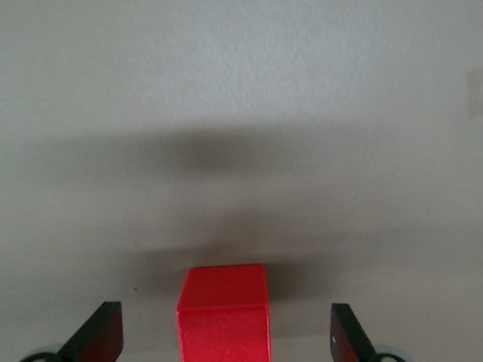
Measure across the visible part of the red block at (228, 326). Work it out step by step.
Real size ≈ 4.9 cm
Edge pixels: (177, 329), (269, 324)
Size in the image = √((269 − 177)² + (329 − 324)²) = 92 px
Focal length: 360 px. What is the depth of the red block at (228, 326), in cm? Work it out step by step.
Depth = focal length × real size ÷ size in the image = 360 × 4.9 ÷ 92 = 19.2 cm
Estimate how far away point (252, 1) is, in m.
0.19
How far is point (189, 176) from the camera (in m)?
0.21
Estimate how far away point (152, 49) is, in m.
0.20
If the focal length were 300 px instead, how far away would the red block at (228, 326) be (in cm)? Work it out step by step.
Depth = focal length × real size ÷ size in the image = 300 × 4.9 ÷ 92 = 16.0 cm
